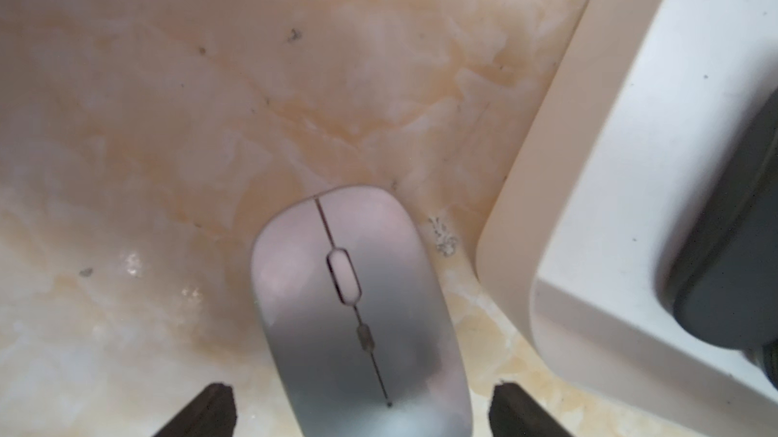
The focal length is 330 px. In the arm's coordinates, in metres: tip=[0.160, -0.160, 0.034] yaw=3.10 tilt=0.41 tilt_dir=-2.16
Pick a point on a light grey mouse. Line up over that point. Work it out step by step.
Light grey mouse: pixel (355, 320)
Going straight down, the gripper lands at: (357, 403)
Gap right in the picture ≈ -0.001 m
Gap up in the picture ≈ 0.026 m
Picture right, in the arm's axes = (cos(yaw), sin(yaw)) = (cos(3.10), sin(3.10)) = (-0.999, 0.042)
Picture up, in the arm's axes = (-sin(yaw), cos(yaw)) = (-0.042, -0.999)
Move = gap right × picture right + gap up × picture up = -0.001 × (-0.999, 0.042) + 0.026 × (-0.042, -0.999) = (0.000, -0.026) m
Target = tip + move = (0.160, -0.160) + (0.000, -0.026) = (0.160, -0.186) m
Distance to move = √(0.000² + (-0.026)²) = 0.026 m
Lined up to begin with (within 0.02 m)? 0.026 ≥ 0.02, so no
